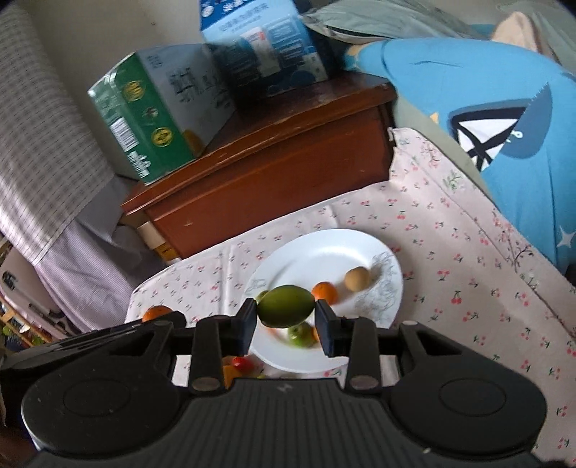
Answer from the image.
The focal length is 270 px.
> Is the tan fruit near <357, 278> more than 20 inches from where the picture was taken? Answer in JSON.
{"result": false}
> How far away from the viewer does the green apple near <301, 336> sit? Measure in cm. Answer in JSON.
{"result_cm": 26.0}
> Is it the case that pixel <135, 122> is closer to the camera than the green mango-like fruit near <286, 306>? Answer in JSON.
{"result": false}
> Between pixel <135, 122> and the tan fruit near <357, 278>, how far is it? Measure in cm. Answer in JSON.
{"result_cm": 37.4}
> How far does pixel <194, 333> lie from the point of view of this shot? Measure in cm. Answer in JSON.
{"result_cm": 8.3}
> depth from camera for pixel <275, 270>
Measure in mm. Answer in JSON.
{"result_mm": 374}
